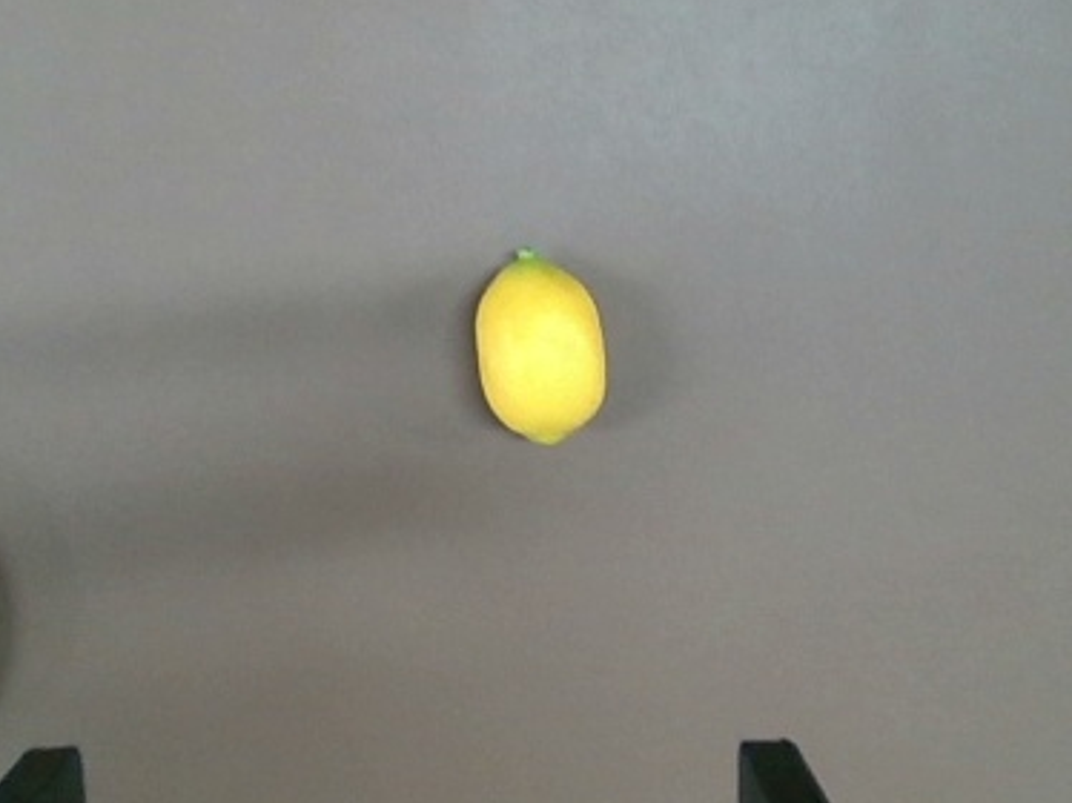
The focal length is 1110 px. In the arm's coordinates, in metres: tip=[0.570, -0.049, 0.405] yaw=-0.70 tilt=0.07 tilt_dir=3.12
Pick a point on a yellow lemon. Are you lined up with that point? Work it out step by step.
Yellow lemon: pixel (543, 357)
Spot straight below the gripper: (499, 362)
Error right in the image ~ 0.019 m
Error up in the image ~ 0.003 m
Image right, in the arm's axes = (cos(yaw), sin(yaw)) = (cos(-0.70), sin(-0.70)) = (0.765, -0.644)
Image up, in the arm's axes = (-sin(yaw), cos(yaw)) = (0.644, 0.765)
Move = error right * image right + error up * image up = 0.019 * (0.765, -0.644) + 0.003 * (0.644, 0.765) = (0.016, -0.010) m
Target = tip + move = (0.570, -0.049) + (0.016, -0.010) = (0.586, -0.059) m
Distance to move = sqrt(0.016**2 + (-0.010)**2) = 0.019 m
Lined up (within 0.02 m)? 0.019 < 0.02, so yes
